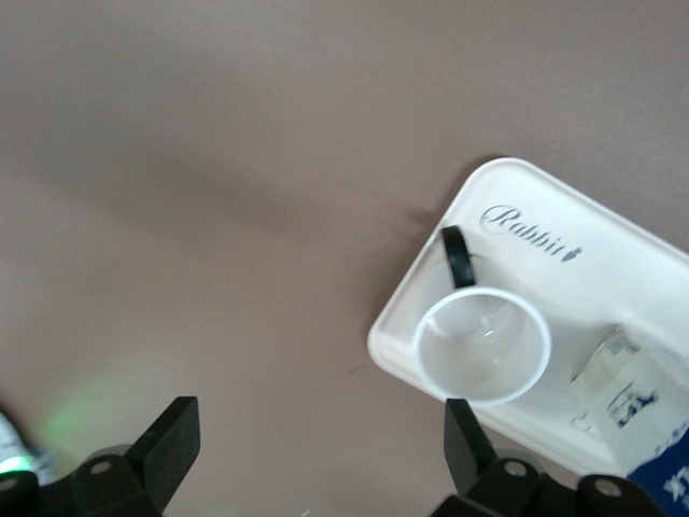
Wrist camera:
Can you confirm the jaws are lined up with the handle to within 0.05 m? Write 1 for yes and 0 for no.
0
